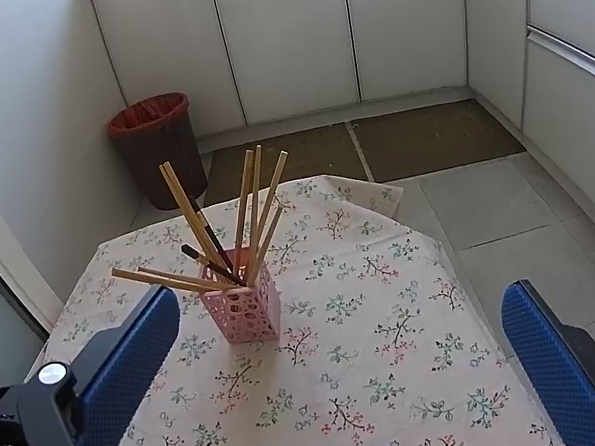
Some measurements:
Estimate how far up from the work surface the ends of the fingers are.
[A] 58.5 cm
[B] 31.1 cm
B
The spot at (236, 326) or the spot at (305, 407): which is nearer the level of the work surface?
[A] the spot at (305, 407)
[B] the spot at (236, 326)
A
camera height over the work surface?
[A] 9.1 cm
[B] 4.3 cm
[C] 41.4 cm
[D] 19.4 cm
C
